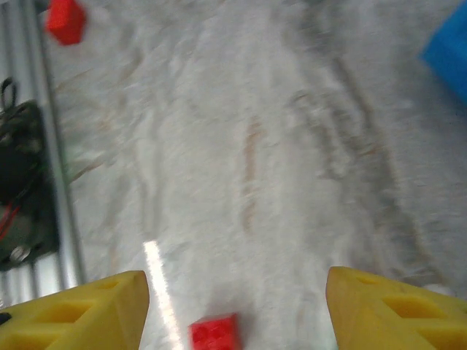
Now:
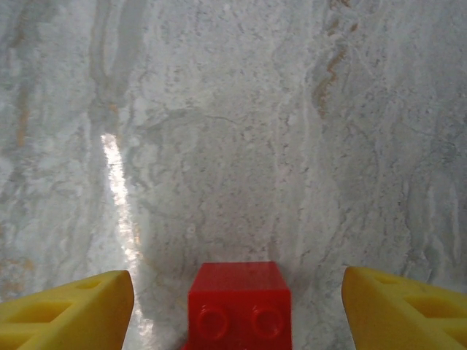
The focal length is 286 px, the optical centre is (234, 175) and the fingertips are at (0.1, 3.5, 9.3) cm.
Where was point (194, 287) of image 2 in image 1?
[194, 322]
